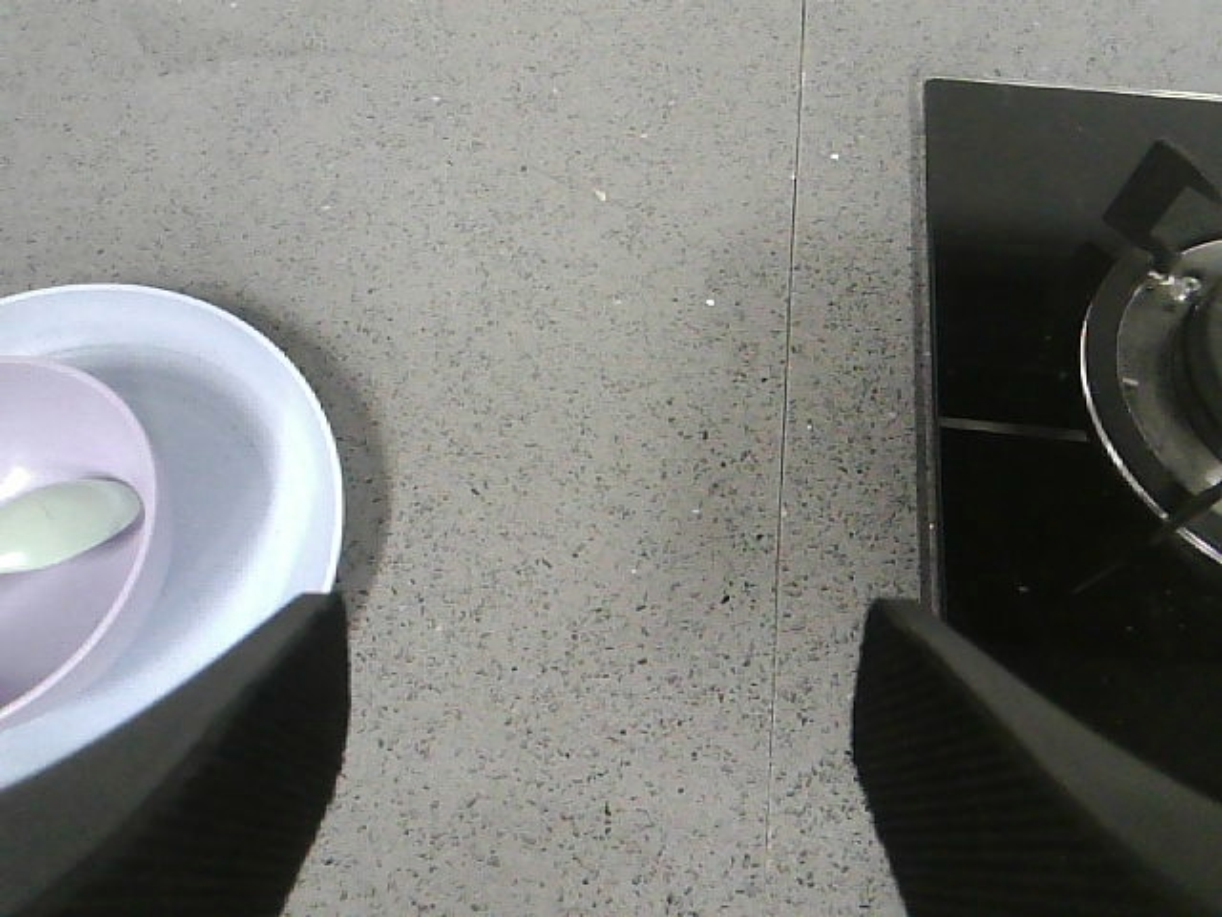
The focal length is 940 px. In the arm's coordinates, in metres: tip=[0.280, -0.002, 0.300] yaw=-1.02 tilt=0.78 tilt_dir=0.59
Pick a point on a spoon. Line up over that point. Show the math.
Spoon: pixel (52, 524)
Spot straight below the gripper: (618, 775)
Error right in the image ≈ -0.201 m
Error up in the image ≈ 0.080 m
Image right, in the arm's axes = (cos(yaw), sin(yaw)) = (cos(-1.02), sin(-1.02)) = (0.523, -0.852)
Image up, in the arm's axes = (-sin(yaw), cos(yaw)) = (0.852, 0.523)
Move = error right * image right + error up * image up = -0.201 * (0.523, -0.852) + 0.080 * (0.852, 0.523) = (-0.037, 0.213) m
Target = tip + move = (0.280, -0.002) + (-0.037, 0.213) = (0.243, 0.211) m
Distance to move = sqrt((-0.037)^2 + 0.213^2) = 0.216 m
Lined up already (within 0.02 m)? 0.216 >= 0.02, so no
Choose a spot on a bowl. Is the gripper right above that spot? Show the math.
Bowl: pixel (69, 612)
Spot straight below the gripper: (618, 775)
Error right in the image ≈ -0.202 m
Error up in the image ≈ 0.054 m
Image right, in the arm's axes = (cos(yaw), sin(yaw)) = (cos(-1.02), sin(-1.02)) = (0.523, -0.852)
Image up, in the arm's axes = (-sin(yaw), cos(yaw)) = (0.852, 0.523)
Move = error right * image right + error up * image up = -0.202 * (0.523, -0.852) + 0.054 * (0.852, 0.523) = (-0.060, 0.200) m
Target = tip + move = (0.280, -0.002) + (-0.060, 0.200) = (0.220, 0.198) m
Distance to move = sqrt((-0.060)^2 + 0.200^2) = 0.209 m
Lined up (within 0.02 m)? 0.209 >= 0.02, so no
